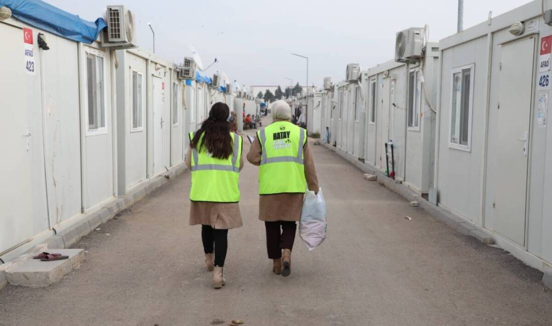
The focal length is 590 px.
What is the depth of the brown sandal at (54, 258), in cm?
625.0
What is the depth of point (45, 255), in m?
6.270
